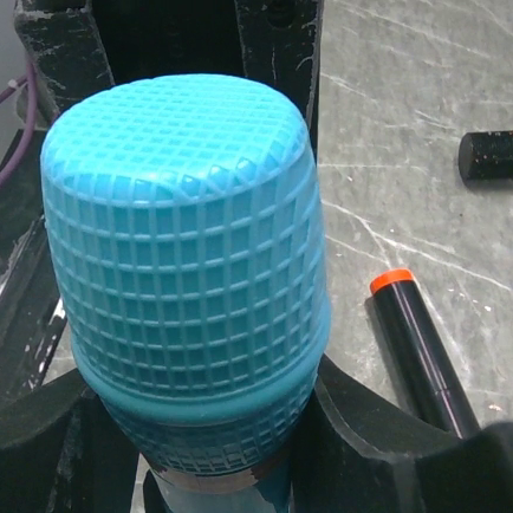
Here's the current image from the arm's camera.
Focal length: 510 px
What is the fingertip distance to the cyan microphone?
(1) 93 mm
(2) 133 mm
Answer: 1
